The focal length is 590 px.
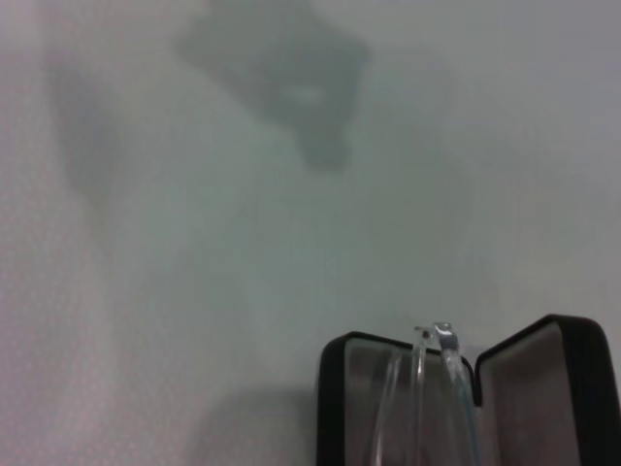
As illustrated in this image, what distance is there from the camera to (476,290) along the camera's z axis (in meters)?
0.288

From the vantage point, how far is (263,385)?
0.223 metres

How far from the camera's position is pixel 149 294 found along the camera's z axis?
218mm

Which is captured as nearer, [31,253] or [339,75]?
[31,253]

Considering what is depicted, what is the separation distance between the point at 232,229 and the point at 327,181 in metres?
0.057

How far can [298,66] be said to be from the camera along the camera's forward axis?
294mm

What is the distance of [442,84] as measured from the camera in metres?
0.339

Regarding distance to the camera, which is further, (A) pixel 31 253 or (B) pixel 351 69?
(B) pixel 351 69

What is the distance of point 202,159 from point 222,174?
0.010 meters

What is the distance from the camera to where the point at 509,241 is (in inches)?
12.32

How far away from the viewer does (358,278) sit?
26.1cm

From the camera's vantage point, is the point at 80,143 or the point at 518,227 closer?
the point at 80,143

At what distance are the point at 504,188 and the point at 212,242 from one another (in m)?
0.174

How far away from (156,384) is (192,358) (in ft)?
0.051

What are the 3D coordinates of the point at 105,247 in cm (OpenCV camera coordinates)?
(-7.7, 0.5, 21.6)

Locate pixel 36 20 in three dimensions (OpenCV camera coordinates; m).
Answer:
(-0.112, -0.085, 0.236)

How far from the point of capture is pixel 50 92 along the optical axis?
228 millimetres

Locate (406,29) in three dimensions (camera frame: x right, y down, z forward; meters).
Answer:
(0.051, -0.118, 0.342)

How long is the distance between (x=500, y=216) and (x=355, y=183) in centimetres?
8.8

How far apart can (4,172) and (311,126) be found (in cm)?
13.5

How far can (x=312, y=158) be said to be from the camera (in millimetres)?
278
